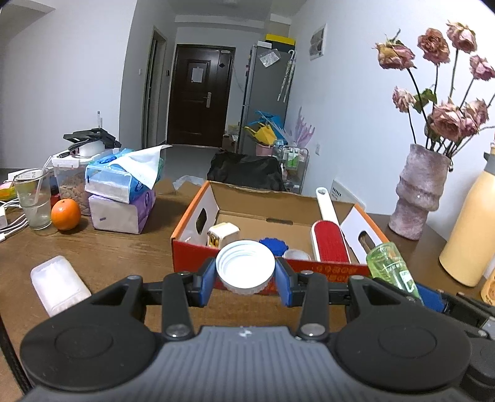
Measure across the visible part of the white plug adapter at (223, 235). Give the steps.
Actual size ≈ 5.1 cm
Opposite edges: (207, 235), (239, 235)
Apparent size = 239 - 207 = 32 px
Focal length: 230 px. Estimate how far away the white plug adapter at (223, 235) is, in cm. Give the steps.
Distance from the camera = focal length * actual size / apparent size = 230 * 5.1 / 32 = 36.7 cm
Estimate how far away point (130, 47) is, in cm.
193.0
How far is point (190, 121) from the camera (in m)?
4.32
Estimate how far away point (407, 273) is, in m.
0.15
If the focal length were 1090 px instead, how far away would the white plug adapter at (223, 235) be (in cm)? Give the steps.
Distance from the camera = focal length * actual size / apparent size = 1090 * 5.1 / 32 = 173.7 cm
